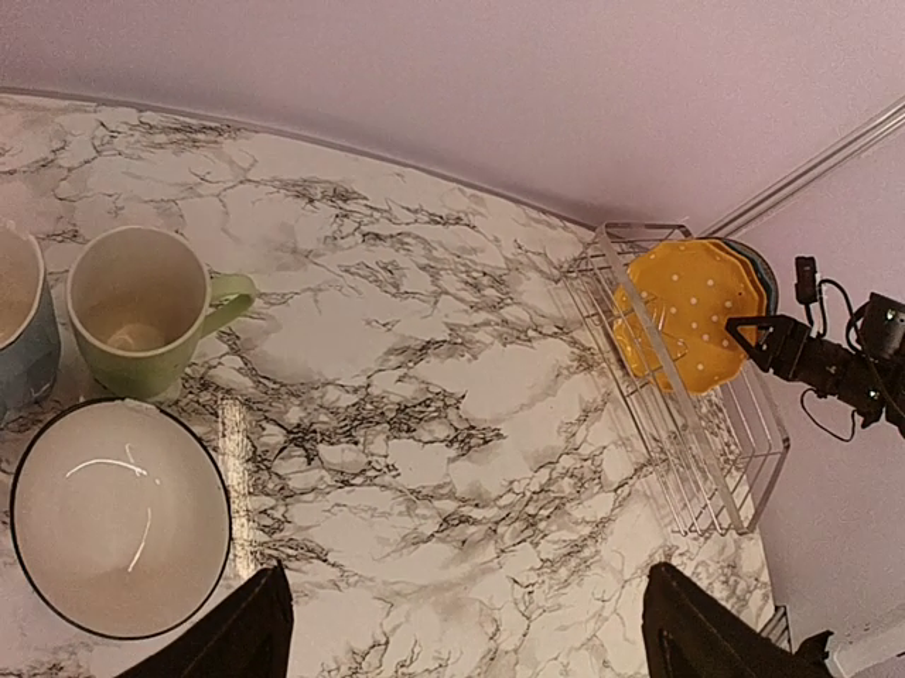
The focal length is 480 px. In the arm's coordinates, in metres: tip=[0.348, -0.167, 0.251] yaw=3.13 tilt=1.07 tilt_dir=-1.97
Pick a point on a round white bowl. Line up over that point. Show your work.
Round white bowl: at (120, 516)
Going straight down, the gripper lands at: (255, 584)
Offset right in the picture ≈ -0.092 m
Offset up in the picture ≈ 0.026 m
Picture right, in the arm's axes = (cos(yaw), sin(yaw)) = (cos(3.13), sin(3.13)) = (-1.000, 0.012)
Picture up, in the arm's axes = (-sin(yaw), cos(yaw)) = (-0.012, -1.000)
Move = offset right × picture right + offset up × picture up = -0.092 × (-1.000, 0.012) + 0.026 × (-0.012, -1.000) = (0.092, -0.027) m
New position = tip + move = (0.348, -0.167) + (0.092, -0.027) = (0.440, -0.194) m
Length of the move = √(0.092² + (-0.027)²) = 0.096 m
Lined up before moving (within 0.02 m)? 0.096 ≥ 0.02, so no
